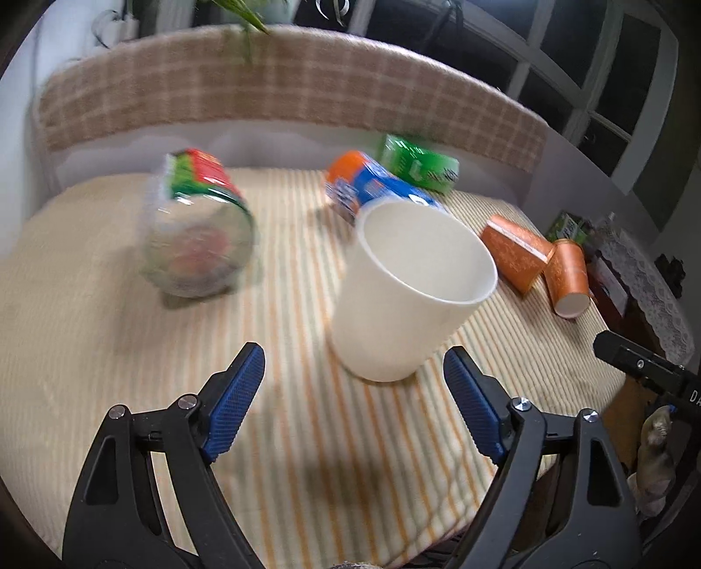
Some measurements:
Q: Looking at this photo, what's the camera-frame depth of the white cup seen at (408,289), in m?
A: ~0.101 m
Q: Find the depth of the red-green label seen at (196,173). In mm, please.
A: ~141 mm
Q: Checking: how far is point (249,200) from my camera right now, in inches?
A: ~10.6 in
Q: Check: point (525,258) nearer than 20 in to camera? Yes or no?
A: Yes
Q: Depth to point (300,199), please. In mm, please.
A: ~291 mm
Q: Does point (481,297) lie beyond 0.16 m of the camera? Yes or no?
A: No
